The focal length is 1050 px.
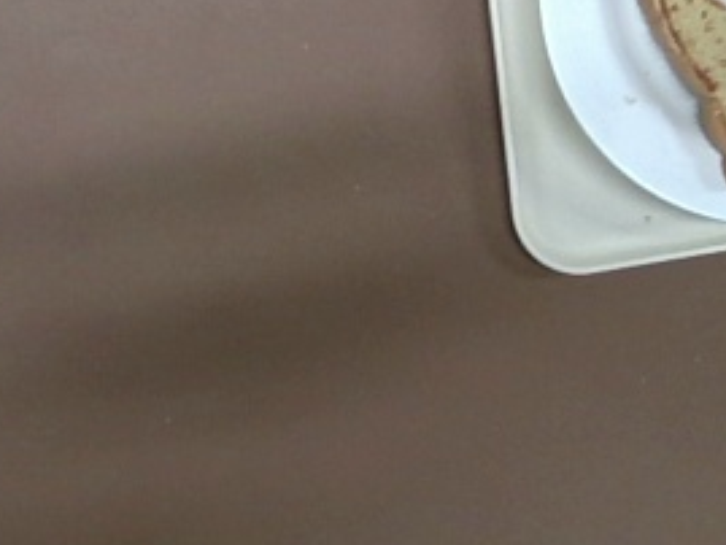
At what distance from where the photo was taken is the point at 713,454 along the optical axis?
563 mm

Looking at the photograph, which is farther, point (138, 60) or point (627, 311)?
point (627, 311)

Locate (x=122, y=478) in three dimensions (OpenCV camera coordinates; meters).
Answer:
(-0.120, 0.103, 0.518)

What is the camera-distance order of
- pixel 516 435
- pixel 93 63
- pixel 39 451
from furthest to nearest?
pixel 516 435 > pixel 39 451 > pixel 93 63

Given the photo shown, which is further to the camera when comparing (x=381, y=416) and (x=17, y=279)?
(x=381, y=416)

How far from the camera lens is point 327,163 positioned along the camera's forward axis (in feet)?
1.62

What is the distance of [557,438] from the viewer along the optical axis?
54.8cm

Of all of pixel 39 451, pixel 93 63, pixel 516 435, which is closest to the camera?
pixel 93 63

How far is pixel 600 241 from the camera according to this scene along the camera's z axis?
52.5 cm

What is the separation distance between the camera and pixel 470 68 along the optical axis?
496 millimetres

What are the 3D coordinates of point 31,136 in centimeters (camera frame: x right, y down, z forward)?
(-15.4, -6.3, 46.9)

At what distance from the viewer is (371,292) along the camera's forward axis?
51.4cm

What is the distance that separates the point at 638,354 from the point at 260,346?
0.19 meters

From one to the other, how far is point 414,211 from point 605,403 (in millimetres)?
141

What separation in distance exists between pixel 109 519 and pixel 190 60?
233mm

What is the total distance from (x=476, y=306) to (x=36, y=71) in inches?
9.40

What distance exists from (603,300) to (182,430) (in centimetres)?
21.7

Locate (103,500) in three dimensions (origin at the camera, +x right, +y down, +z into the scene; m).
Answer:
(-0.130, 0.114, 0.519)

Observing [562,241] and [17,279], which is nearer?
[17,279]

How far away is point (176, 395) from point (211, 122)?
0.444 ft

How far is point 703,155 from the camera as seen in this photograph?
1.706 feet

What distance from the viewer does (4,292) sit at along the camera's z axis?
1.592 feet

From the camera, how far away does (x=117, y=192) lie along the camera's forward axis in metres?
0.48
